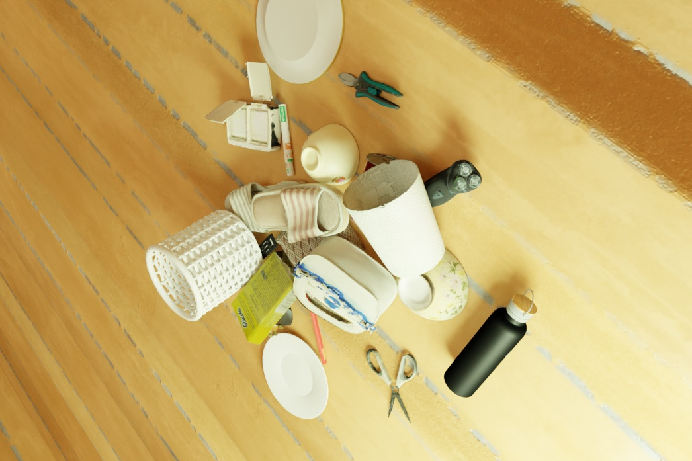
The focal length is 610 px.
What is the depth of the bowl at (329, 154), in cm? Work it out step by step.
Opposite edges: (331, 124), (331, 185)
Real size ≈ 11.6 cm
Size in the image = 185 - 124 = 61 px
Depth = focal length * real size / size in the image = 610 * 11.6 / 61 = 116.0 cm
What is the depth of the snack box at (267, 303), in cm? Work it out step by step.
Opposite edges: (291, 268), (243, 331)
Real size ≈ 17.4 cm
Size in the image = sqrt((291 - 243)^2 + (331 - 268)^2) = 79 px
Depth = focal length * real size / size in the image = 610 * 17.4 / 79 = 134.4 cm
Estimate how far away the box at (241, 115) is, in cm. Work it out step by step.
Opposite edges: (248, 61), (248, 149)
Real size ≈ 18.1 cm
Size in the image = 149 - 61 = 88 px
Depth = focal length * real size / size in the image = 610 * 18.1 / 88 = 125.5 cm
